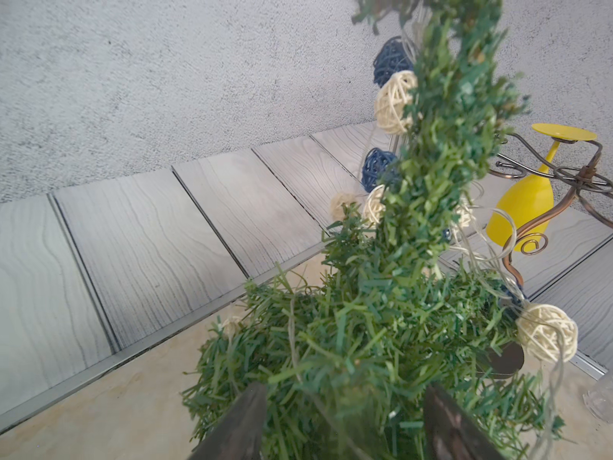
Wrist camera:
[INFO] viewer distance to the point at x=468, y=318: 5.2 inches
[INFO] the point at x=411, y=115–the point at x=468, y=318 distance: 4.4 inches
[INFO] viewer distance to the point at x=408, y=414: 4.2 inches
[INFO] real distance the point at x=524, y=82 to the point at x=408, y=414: 22.9 inches
